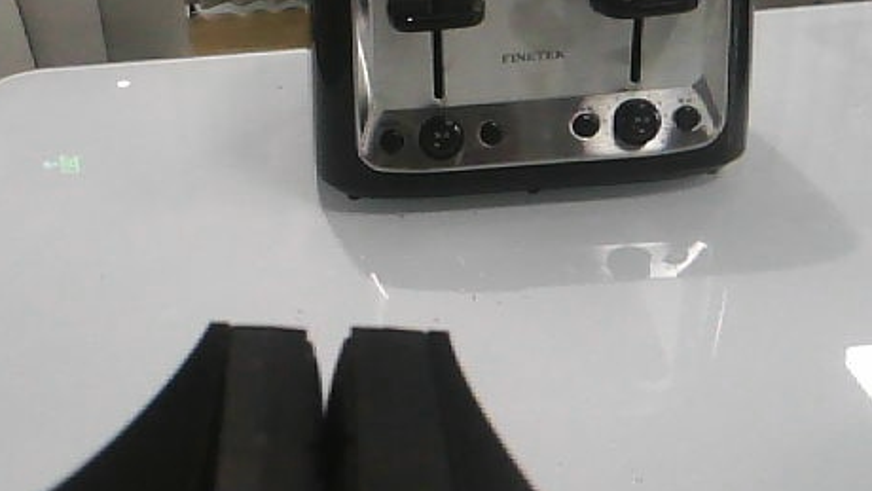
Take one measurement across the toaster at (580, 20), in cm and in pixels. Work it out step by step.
Physical span ≈ 24.8 cm
Opposite edges: (314, 38), (749, 10)
Span in the image = sqrt((749 - 314)^2 + (38 - 10)^2) = 436 px
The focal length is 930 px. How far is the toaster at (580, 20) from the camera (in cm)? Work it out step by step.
Depth = focal length * physical span / span in the image = 930 * 24.8 / 436 = 52.9 cm
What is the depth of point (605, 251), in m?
0.509
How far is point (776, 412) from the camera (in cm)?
38.0
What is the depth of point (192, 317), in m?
0.482
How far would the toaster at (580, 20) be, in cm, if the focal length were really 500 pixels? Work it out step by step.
Depth = focal length * physical span / span in the image = 500 * 24.8 / 436 = 28.4 cm
